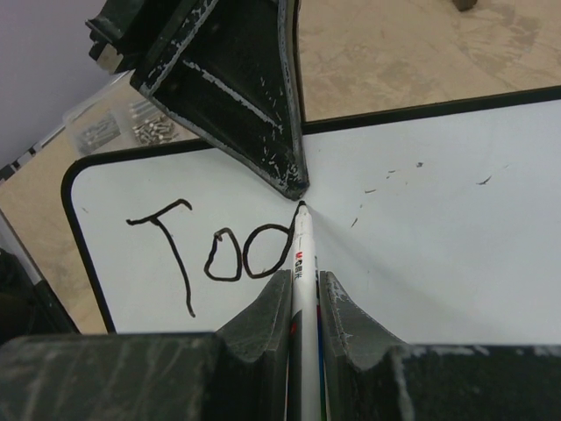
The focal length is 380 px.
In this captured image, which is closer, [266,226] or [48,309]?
[266,226]

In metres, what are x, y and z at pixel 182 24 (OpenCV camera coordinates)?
(-0.035, -0.067, 0.142)

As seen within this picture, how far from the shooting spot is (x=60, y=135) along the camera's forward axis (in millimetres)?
579

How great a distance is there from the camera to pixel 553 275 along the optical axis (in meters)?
0.170

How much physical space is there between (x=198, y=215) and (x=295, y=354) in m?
0.101

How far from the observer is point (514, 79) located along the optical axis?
40.9 centimetres

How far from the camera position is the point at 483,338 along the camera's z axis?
0.606ft

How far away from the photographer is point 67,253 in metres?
0.480

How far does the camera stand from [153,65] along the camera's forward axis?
14.9 cm

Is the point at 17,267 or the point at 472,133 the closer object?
the point at 472,133

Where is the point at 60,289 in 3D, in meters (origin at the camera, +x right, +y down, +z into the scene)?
(-0.253, 0.092, 0.458)

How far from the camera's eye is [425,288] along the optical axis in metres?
0.184

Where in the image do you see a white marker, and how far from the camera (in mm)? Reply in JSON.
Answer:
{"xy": [301, 254], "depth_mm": 148}

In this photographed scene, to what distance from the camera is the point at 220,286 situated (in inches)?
7.72

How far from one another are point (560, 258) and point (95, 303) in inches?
17.33

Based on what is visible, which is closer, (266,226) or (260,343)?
(260,343)

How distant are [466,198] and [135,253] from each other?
163 millimetres

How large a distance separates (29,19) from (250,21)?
1.782 ft
